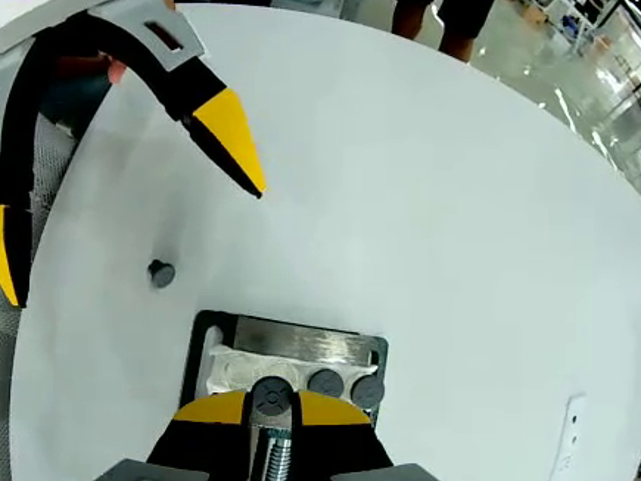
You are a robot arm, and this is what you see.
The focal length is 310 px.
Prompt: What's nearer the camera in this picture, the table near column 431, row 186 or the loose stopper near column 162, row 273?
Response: The loose stopper

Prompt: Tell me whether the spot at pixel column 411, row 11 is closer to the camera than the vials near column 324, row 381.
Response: No

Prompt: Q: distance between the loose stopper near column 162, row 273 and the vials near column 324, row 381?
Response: 12.8 cm

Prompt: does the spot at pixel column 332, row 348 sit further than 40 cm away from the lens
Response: No

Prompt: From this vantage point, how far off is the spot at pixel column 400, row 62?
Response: 33.4 cm

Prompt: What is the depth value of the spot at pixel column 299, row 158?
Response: 25.5 cm

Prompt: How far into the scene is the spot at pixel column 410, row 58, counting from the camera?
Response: 34.3 cm

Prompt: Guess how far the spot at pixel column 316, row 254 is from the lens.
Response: 23.2 cm

